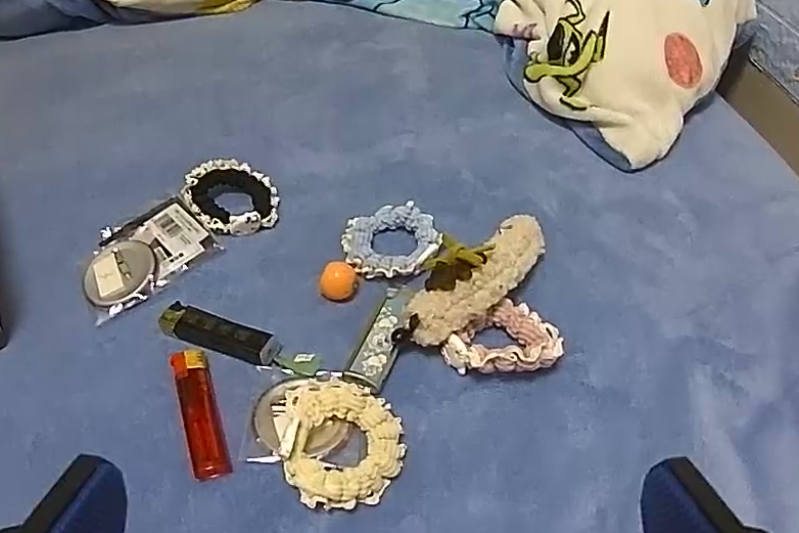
If the image were spun half a turn in its own plane, would the red lighter lie to the right or left of the cream scrunchie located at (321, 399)?
=> right
If someone behind the camera can't find the red lighter, should I say check to the left or right of the cream scrunchie?
=> left
Zoomed in at the top of this image and scrolling down, which of the red lighter or the orange ball comes into view first?
=> the orange ball
